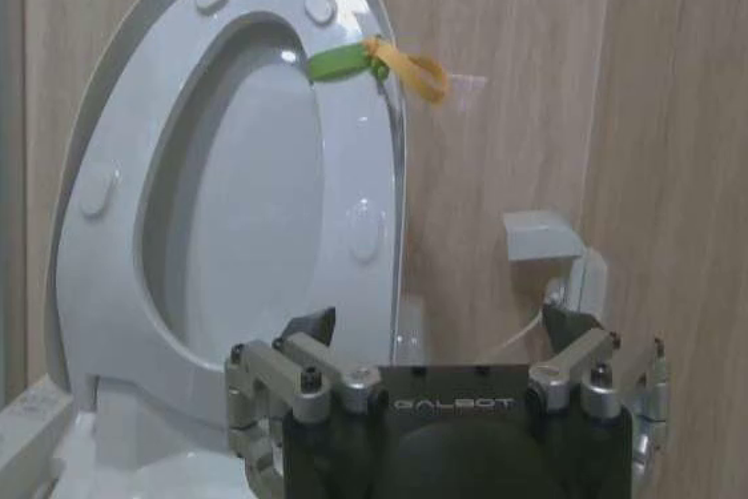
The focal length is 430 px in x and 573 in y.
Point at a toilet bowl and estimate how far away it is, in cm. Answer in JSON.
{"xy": [232, 200], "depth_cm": 52.7}
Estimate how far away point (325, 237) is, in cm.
44.9
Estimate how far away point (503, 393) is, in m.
0.137
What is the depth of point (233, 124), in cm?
53.0
